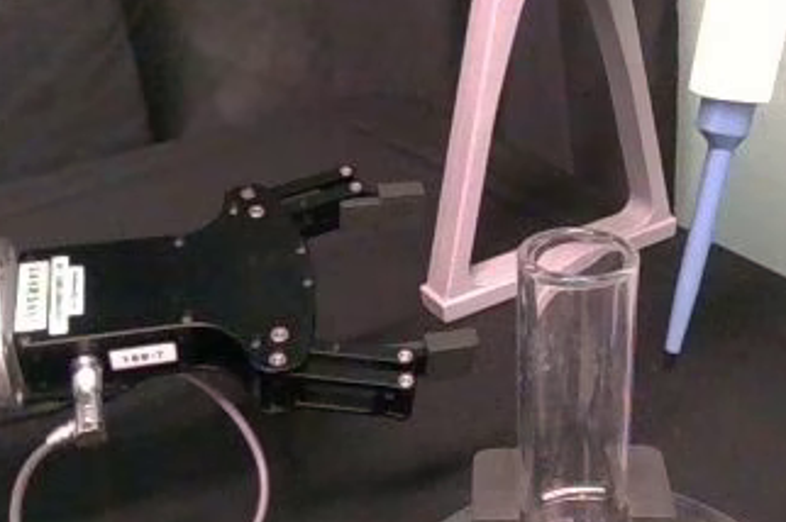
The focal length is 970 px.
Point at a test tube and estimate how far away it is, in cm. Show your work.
Pixel: (574, 274)
Edges: (521, 451), (626, 451)
Apparent span = 626 - 521 = 105 px
Actual span ≈ 1.5 cm
Distance = focal length × actual span / apparent span = 970 × 1.5 / 105 = 13.9 cm
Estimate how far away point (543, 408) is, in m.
0.138
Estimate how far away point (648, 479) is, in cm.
14.7
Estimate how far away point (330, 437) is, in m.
0.427
